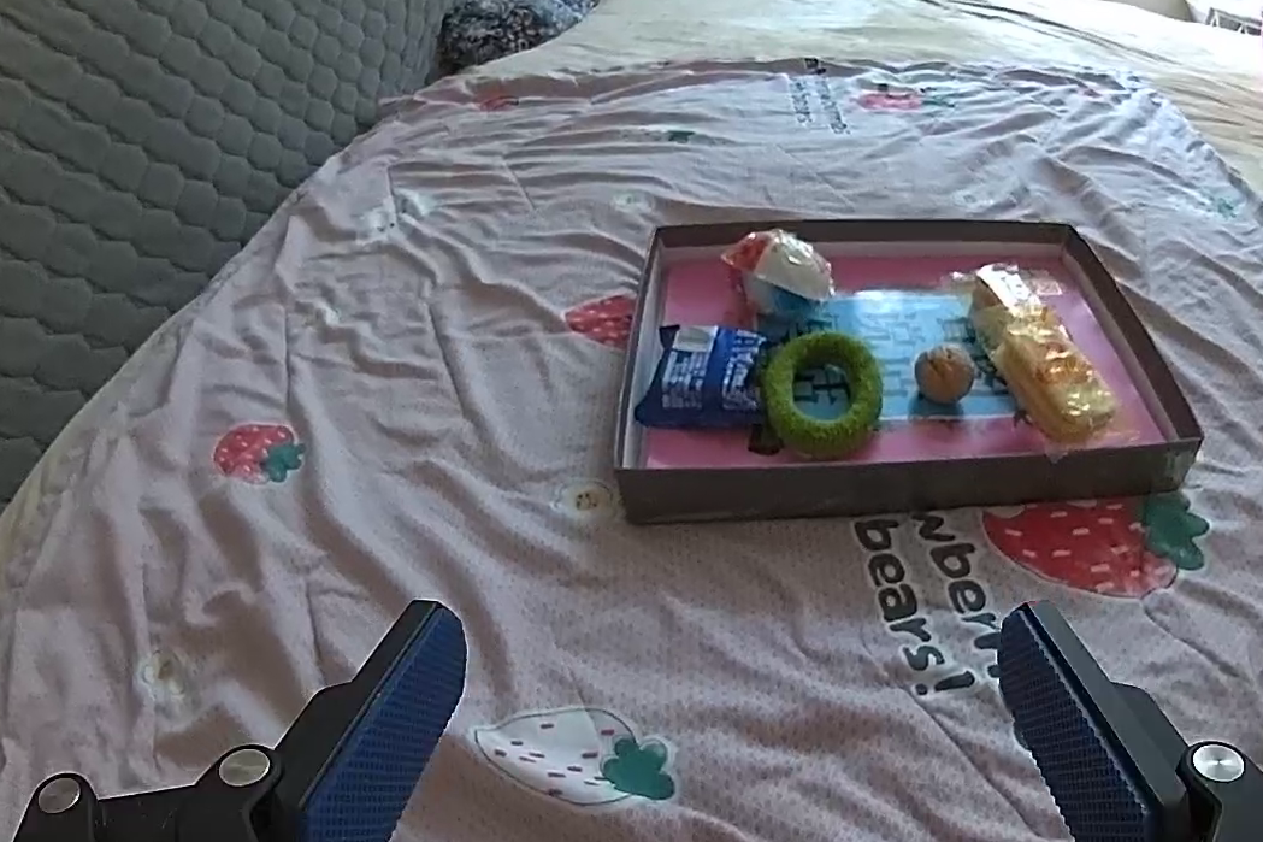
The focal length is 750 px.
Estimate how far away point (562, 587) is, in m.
0.327
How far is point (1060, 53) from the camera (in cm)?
102.4
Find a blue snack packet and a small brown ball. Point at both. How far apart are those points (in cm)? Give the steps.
Blue snack packet: pixel (706, 370), depth ≈ 40.5 cm
Small brown ball: pixel (946, 370), depth ≈ 39.3 cm
Gap across the image ≈ 13.0 cm
Depth gap = 40.5 − 39.3 = 1.2 cm
Distance = √(gap across the image² + depth gap²) = √(13.0² + 1.2²) = 13.1 cm
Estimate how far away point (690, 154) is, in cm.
65.5
